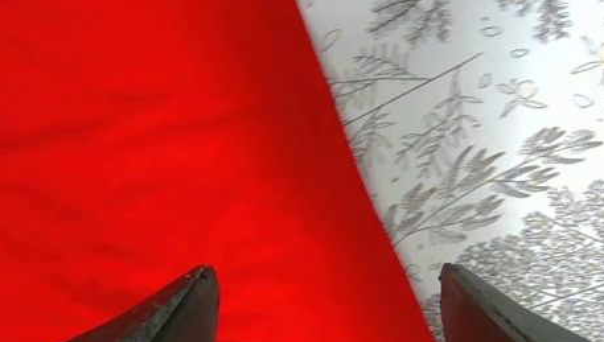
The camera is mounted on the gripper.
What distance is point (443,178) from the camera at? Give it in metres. 0.260 metres.
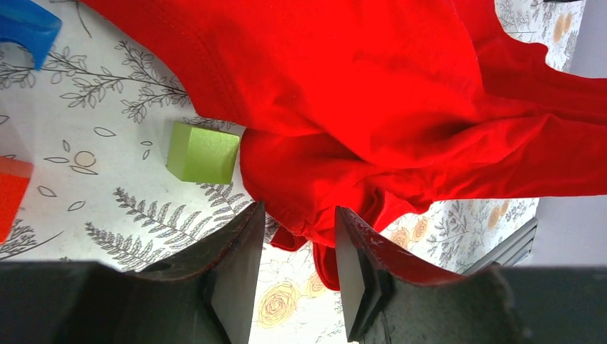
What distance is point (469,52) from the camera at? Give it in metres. 0.239 metres.
